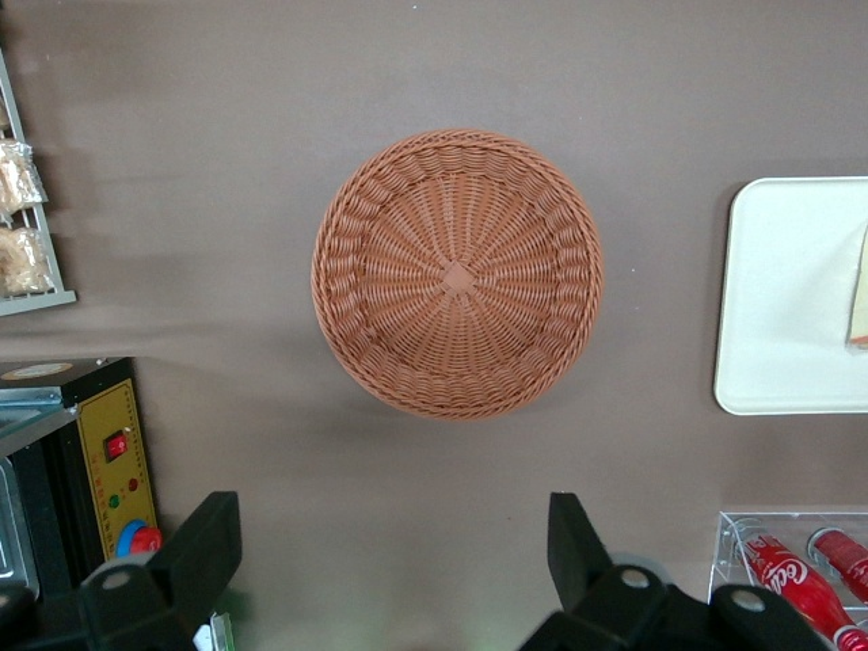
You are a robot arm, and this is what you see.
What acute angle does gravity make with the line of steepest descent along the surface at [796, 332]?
89°
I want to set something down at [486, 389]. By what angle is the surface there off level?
52°
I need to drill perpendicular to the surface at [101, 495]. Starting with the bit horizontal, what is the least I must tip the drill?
3°
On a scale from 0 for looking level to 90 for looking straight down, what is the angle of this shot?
79°
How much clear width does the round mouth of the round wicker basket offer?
0.274 m
